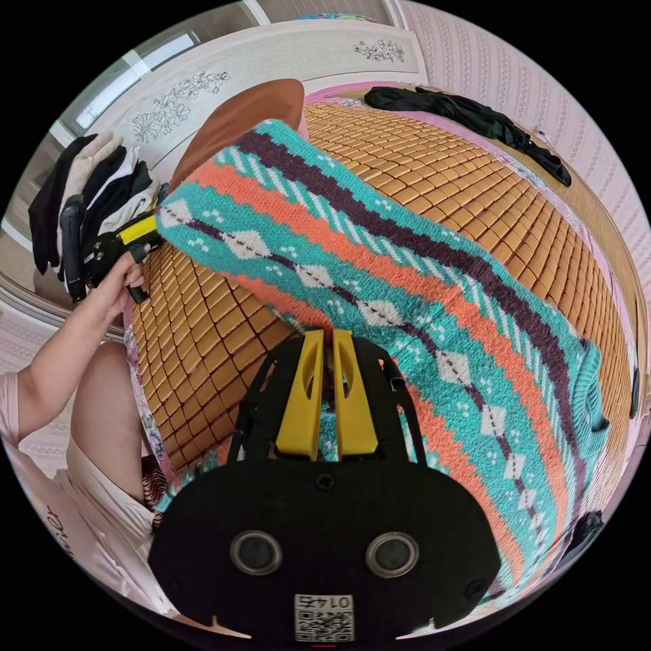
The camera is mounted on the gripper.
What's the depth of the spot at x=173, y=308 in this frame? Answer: 212 mm
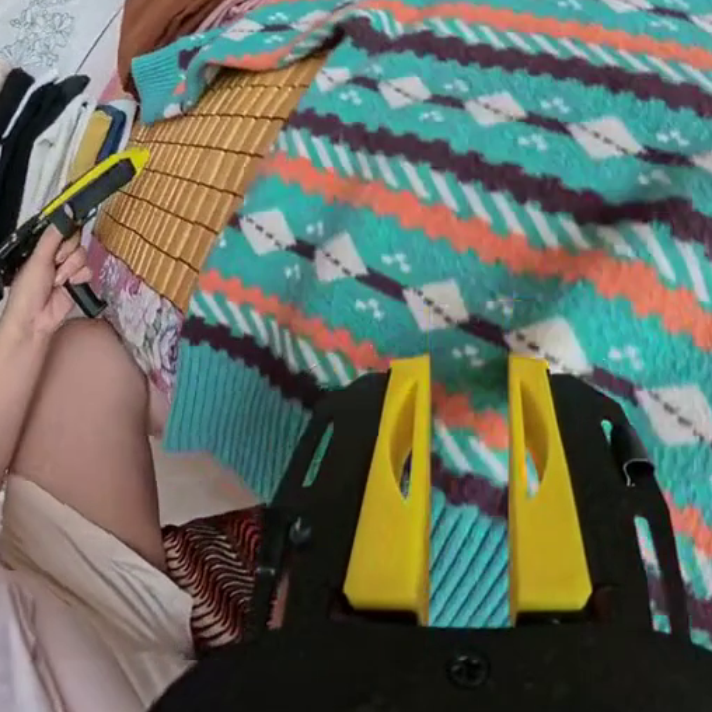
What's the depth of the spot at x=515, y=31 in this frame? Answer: 198 mm
